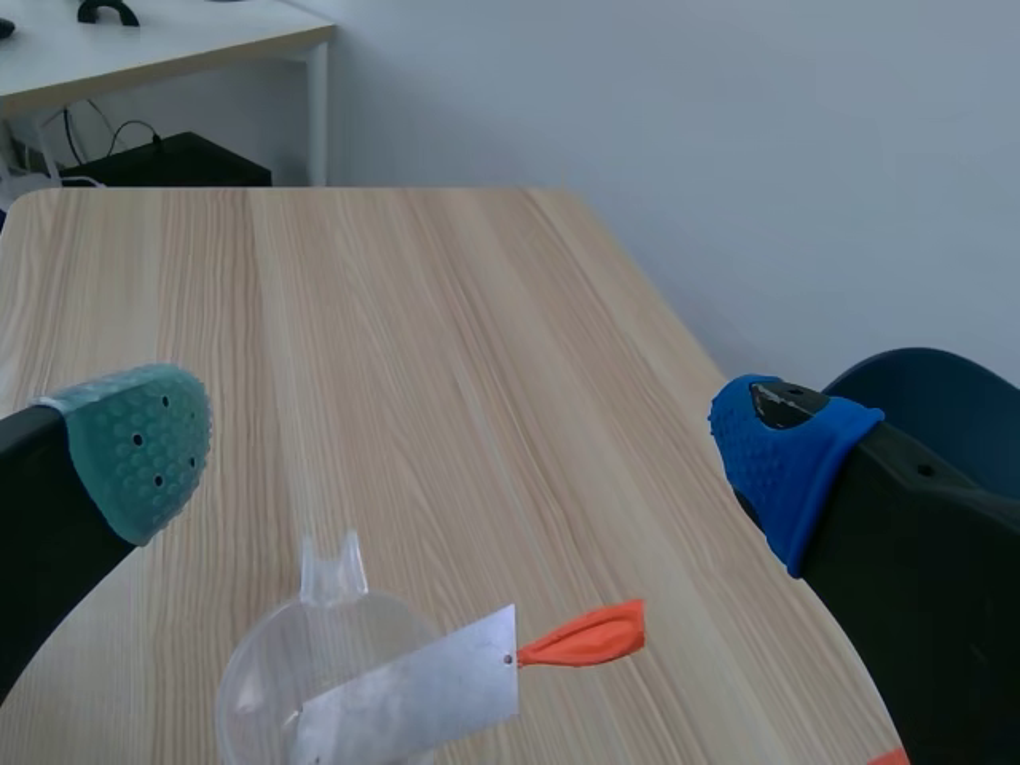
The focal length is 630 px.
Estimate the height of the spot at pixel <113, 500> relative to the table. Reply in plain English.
Its height is 0.280 meters.
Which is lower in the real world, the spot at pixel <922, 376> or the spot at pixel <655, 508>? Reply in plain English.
It's the spot at pixel <655, 508>.
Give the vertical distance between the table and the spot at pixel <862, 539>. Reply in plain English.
It's 0.301 meters up.
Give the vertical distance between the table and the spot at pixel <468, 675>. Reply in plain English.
Its height is 0.108 meters.
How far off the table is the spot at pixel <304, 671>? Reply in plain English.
It's 0.033 meters up.
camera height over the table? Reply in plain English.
The camera is at 0.364 meters.
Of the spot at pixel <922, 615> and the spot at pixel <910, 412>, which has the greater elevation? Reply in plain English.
The spot at pixel <922, 615> is higher.
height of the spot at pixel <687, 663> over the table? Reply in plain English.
Its height is 0.000 meters.
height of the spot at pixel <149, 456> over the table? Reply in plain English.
Its height is 0.280 meters.
